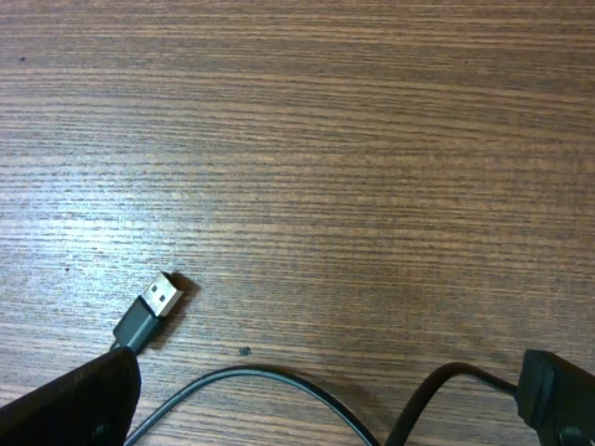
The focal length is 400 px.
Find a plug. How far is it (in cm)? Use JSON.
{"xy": [139, 326], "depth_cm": 14.7}
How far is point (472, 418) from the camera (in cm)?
13.6
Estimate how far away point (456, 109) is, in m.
0.147
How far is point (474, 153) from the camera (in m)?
0.145
